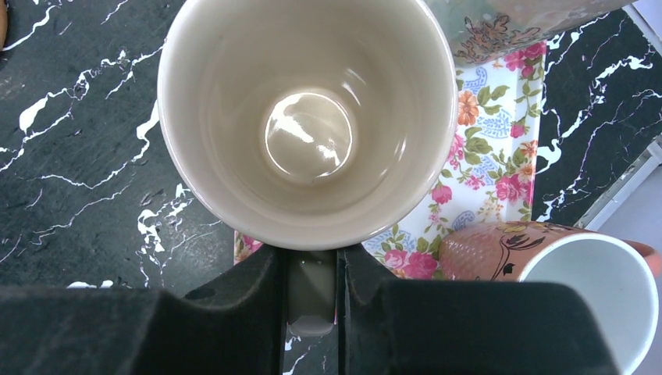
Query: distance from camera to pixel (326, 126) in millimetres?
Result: Depth: 150 millimetres.
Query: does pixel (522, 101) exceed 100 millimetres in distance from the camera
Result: Yep
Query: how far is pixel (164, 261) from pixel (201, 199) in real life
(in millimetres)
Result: Just about 167 millimetres.
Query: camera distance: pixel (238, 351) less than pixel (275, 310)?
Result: Yep
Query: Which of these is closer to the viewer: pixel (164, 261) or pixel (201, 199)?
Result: The nearer one is pixel (201, 199).
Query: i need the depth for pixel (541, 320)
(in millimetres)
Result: Roughly 31 millimetres.
